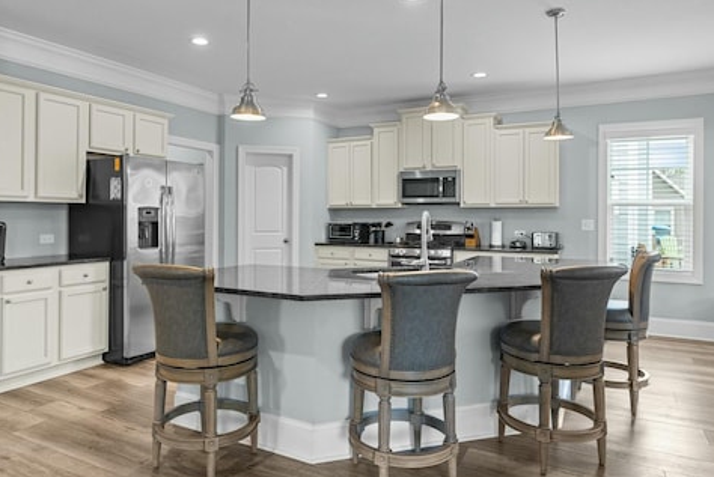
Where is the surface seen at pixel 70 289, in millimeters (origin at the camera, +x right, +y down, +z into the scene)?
(-2255, 400, 4024)

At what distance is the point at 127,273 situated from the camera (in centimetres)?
426

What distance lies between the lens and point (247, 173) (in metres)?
6.25

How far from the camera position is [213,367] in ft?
7.94

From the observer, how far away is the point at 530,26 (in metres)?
3.86

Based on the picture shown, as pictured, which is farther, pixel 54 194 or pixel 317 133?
pixel 317 133

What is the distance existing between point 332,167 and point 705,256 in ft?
13.7

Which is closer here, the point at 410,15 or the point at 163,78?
the point at 410,15

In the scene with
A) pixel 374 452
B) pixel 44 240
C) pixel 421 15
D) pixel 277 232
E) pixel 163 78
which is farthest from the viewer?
pixel 277 232

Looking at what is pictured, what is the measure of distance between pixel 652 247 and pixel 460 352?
12.3 feet

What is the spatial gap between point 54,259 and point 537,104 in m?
5.08

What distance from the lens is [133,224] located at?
4276mm

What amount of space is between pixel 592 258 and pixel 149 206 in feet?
15.0

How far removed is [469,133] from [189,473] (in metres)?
4.61

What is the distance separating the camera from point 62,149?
4.13 metres

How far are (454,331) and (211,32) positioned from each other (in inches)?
117

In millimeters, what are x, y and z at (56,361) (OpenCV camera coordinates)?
(-2305, 943, 3952)

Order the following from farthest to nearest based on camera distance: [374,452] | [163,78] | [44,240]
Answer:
[163,78], [44,240], [374,452]

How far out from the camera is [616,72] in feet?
17.0

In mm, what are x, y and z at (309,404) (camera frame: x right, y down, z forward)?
(-249, 849, 2732)

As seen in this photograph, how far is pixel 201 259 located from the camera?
16.1 ft

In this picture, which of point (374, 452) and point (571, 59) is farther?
point (571, 59)

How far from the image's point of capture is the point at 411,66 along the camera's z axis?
16.0ft
